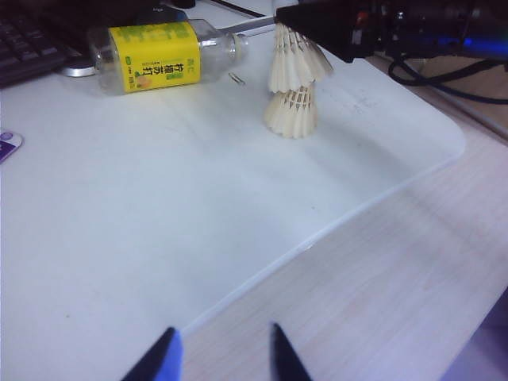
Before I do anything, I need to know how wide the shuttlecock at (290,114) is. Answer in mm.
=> about 56 mm
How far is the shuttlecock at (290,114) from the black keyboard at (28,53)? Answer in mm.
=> about 273 mm
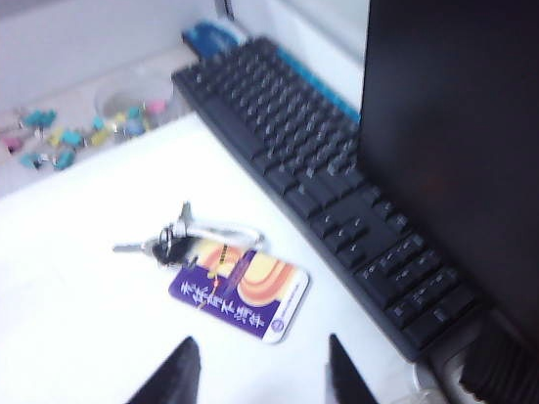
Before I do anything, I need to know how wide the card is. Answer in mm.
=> about 65 mm
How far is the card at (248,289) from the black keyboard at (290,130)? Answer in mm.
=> about 174 mm
